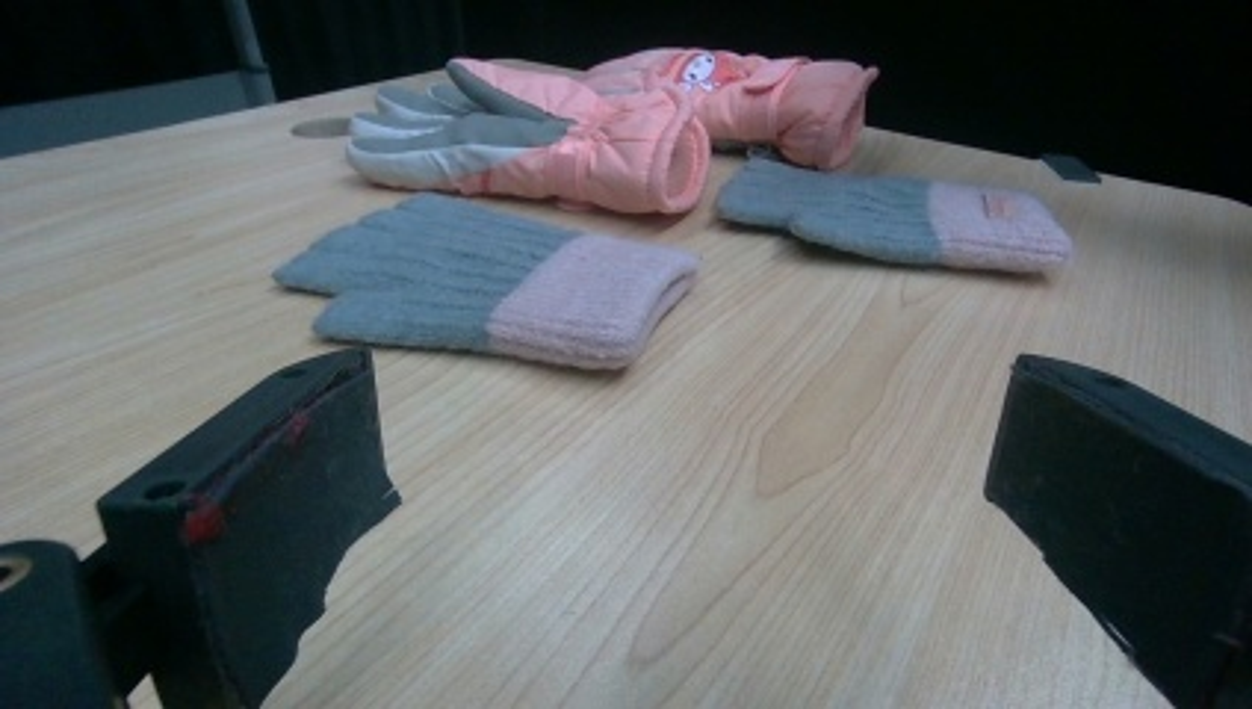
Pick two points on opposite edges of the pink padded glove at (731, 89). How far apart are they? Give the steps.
Physical size ≈ 17.3 cm
Edges: (612, 60), (864, 123)
Size in the image = √((864 − 612)² + (123 − 60)²) = 260 px
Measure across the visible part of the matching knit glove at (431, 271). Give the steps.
Physical size ≈ 15.6 cm
Edges: (298, 256), (677, 300)
Size in the image = √((677 − 298)² + (300 − 256)²) = 382 px
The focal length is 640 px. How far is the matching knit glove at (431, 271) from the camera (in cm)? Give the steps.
Distance = focal length × physical size ÷ size in the image = 640 × 15.6 ÷ 382 = 26.1 cm
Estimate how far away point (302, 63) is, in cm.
152.6
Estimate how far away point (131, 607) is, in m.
0.056
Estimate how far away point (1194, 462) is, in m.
0.063
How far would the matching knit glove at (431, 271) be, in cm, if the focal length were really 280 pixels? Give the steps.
Distance = focal length × physical size ÷ size in the image = 280 × 15.6 ÷ 382 = 11.4 cm
